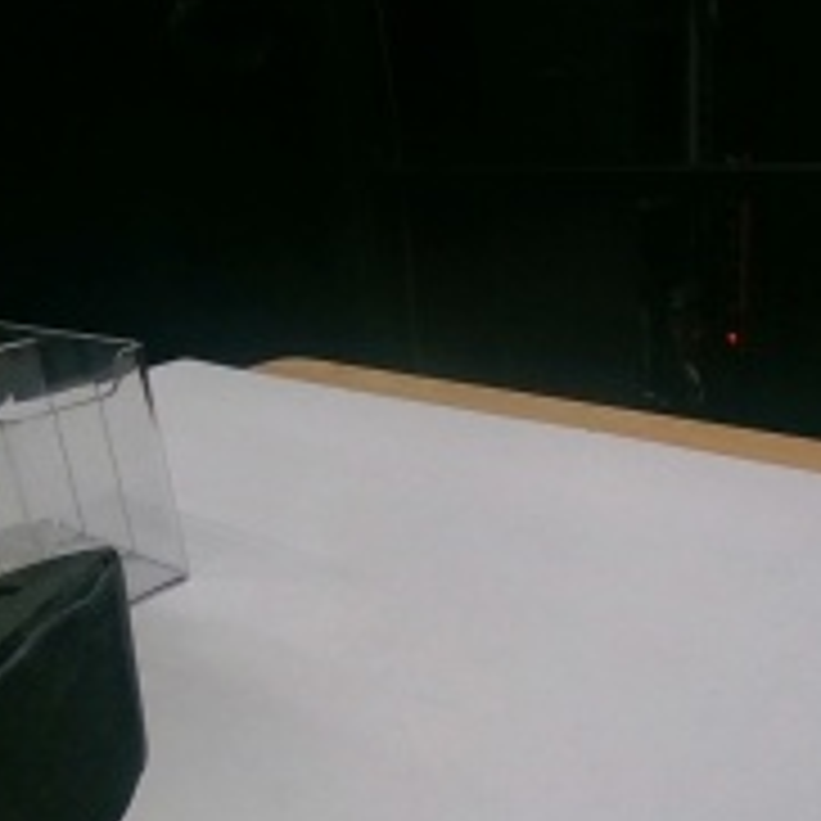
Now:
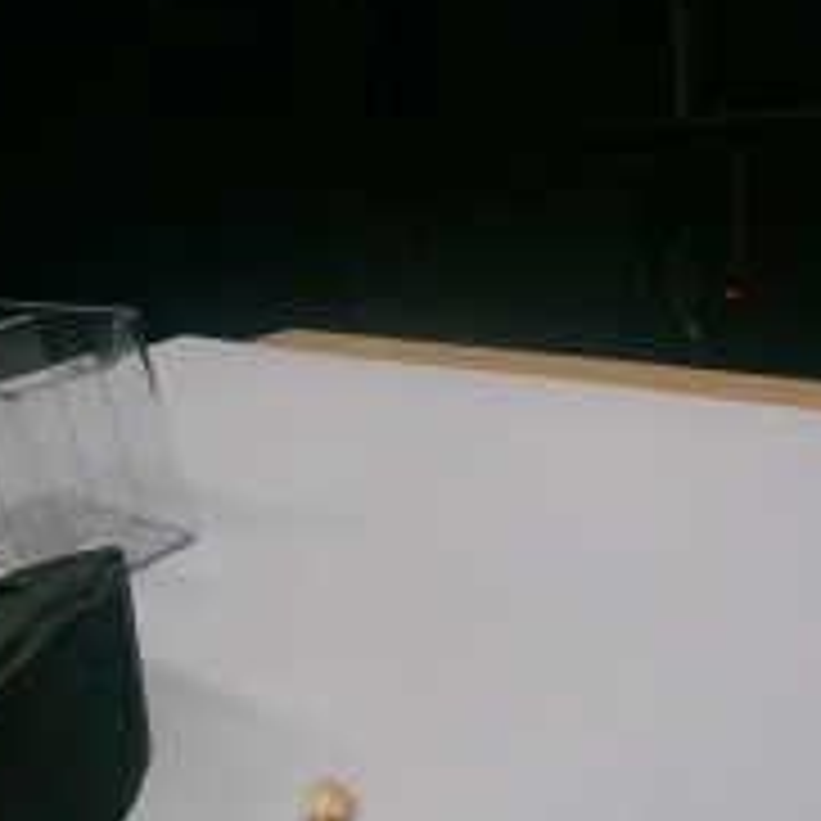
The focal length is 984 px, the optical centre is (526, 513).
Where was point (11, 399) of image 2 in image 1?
[6, 426]
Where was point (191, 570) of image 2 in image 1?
[181, 610]
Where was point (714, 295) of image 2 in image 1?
[716, 340]
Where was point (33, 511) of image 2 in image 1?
[22, 543]
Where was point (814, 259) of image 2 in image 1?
[817, 310]
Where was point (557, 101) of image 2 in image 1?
[569, 142]
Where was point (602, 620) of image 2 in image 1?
[603, 686]
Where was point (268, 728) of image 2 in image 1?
[253, 787]
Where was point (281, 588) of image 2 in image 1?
[273, 634]
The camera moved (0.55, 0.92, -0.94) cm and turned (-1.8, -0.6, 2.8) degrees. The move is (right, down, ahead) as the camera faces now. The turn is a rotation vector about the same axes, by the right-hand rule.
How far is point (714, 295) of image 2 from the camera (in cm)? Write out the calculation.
Match in image 1: (716, 340)
Lens distortion: small
With the camera's turn undone = (716, 340) rotated by (1.8, 0.6, -2.8) degrees = (718, 298)
Shift in x = 718 − 714 = 4 px, too small to triangulate
Estimated depth ≈ 217.2 cm
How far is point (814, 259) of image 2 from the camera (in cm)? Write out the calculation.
Match in image 1: (817, 310)
Lens distortion: small
With the camera's turn undone = (817, 310) rotated by (1.8, 0.6, -2.8) degrees = (819, 262)
Shift in x = 819 − 814 = 5 px, too small to triangulate
Estimated depth ≈ 185.2 cm
